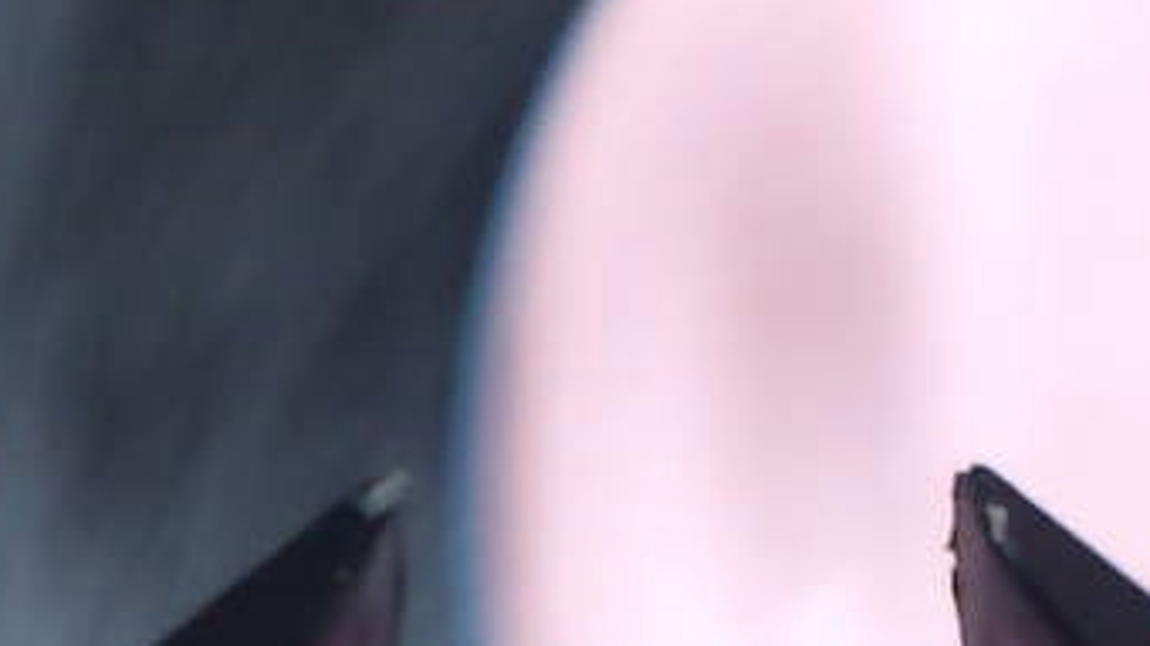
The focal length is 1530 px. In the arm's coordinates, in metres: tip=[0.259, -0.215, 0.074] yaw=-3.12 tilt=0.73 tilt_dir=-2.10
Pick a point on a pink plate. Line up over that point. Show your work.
Pink plate: at (1097, 221)
Where the gripper would land: (482, 530)
Offset right in the picture ≈ 0.085 m
Offset up in the picture ≈ 0.041 m
Picture right, in the arm's axes = (cos(yaw), sin(yaw)) = (cos(-3.12), sin(-3.12)) = (-1.000, -0.022)
Picture up, in the arm's axes = (-sin(yaw), cos(yaw)) = (0.022, -1.000)
Move = offset right × picture right + offset up × picture up = 0.085 × (-1.000, -0.022) + 0.041 × (0.022, -1.000) = (-0.084, -0.043) m
Target = tip + move = (0.259, -0.215) + (-0.084, -0.043) = (0.175, -0.258) m
Length of the move = √((-0.084)² + (-0.043)²) = 0.094 m
Lined up to begin with (within 0.02 m)? 0.094 ≥ 0.02, so no
